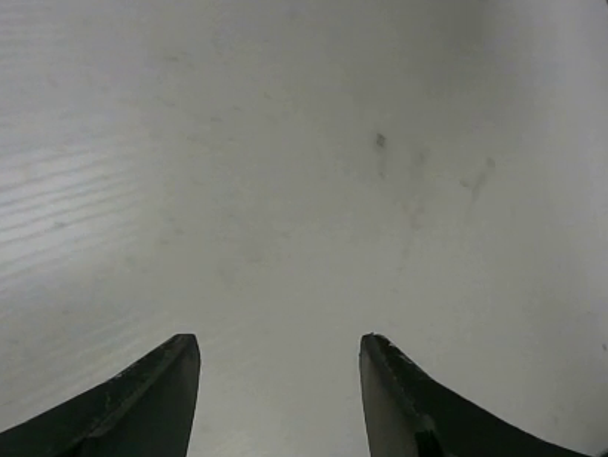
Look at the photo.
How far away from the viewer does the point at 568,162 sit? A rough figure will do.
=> Looking through the camera, the point at 568,162 is about 0.44 m away.
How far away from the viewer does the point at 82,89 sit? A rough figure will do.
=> Looking through the camera, the point at 82,89 is about 0.21 m away.
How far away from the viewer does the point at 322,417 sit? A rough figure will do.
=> Looking through the camera, the point at 322,417 is about 0.24 m away.
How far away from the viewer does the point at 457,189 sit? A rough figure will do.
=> Looking through the camera, the point at 457,189 is about 0.34 m away.
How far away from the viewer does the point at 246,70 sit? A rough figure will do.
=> Looking through the camera, the point at 246,70 is about 0.26 m away.
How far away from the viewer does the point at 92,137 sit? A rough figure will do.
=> Looking through the camera, the point at 92,137 is about 0.21 m away.
